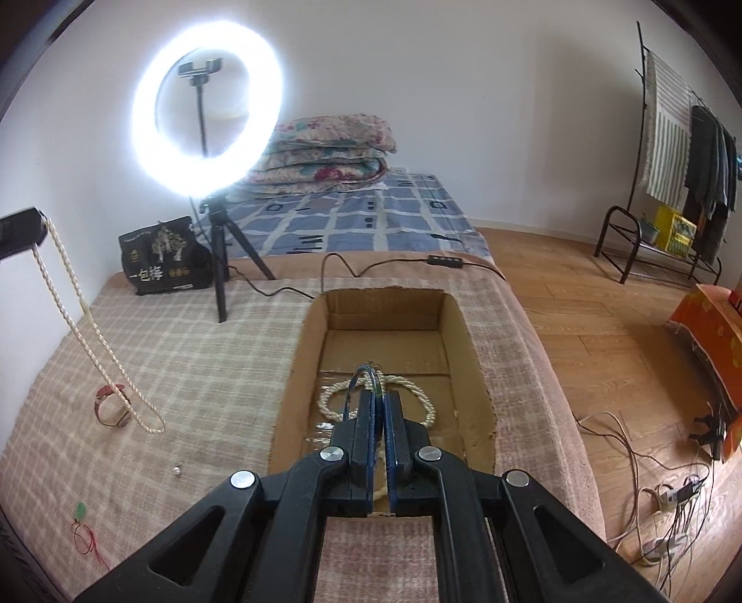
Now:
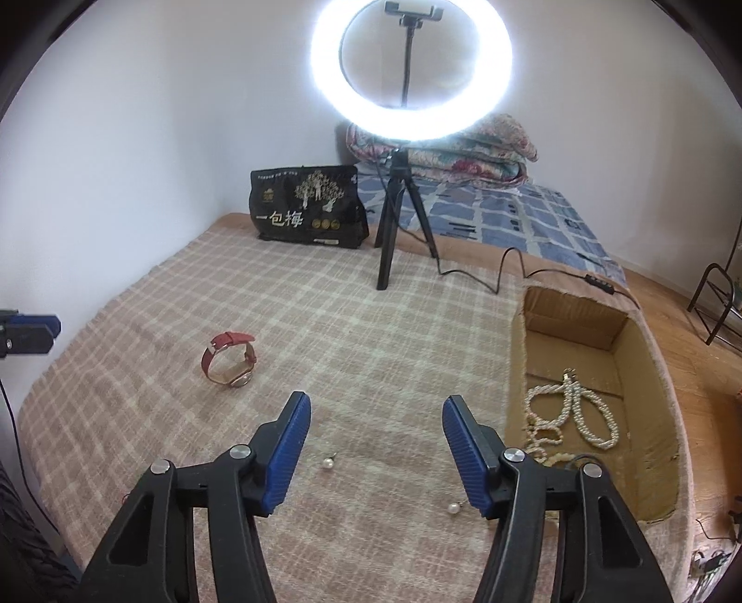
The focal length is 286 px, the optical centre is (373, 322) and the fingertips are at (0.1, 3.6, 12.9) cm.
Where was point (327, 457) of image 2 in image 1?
[175, 466]
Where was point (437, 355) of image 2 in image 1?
[253, 371]
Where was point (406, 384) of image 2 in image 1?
[227, 401]
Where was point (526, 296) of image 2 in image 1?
[327, 301]
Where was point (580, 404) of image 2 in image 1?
[386, 391]
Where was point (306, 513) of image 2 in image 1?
[168, 509]
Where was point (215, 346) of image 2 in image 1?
[99, 398]
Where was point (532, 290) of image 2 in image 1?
[330, 294]
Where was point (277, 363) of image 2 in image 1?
[145, 402]
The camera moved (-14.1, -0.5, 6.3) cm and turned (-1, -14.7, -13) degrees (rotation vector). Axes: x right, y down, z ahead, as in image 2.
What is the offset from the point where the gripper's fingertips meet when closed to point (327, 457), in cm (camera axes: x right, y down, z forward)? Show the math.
Same point in image 1: (175, 466)
Lens distortion: too large to triangulate
Depth ~ 21.8 cm
Right of the camera ~ -3.9 cm
Down from the camera ~ 11.3 cm
Offset = (right, down, depth) - fingertips = (-3.9, 11.3, 21.8) - (0.1, 3.6, 12.9) = (-4.0, 7.7, 8.9) cm
Would the fingertips close on that exact spot? no
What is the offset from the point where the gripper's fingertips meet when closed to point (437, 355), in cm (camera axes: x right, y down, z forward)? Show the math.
Same point in image 1: (253, 371)
Lens distortion: too large to triangulate
Depth ~ 30.6 cm
Right of the camera = (x - centre x) * depth / focal length = (437 - 373) * 30.6 / 286 = 6.8 cm
Down from the camera = (y - centre y) * depth / focal length = (355 - 322) * 30.6 / 286 = 3.5 cm
Offset = (right, down, depth) - fingertips = (6.8, 3.5, 30.6) - (0.1, 3.6, 12.9) = (6.7, -0.1, 17.7) cm
Would the fingertips close on that exact spot? no
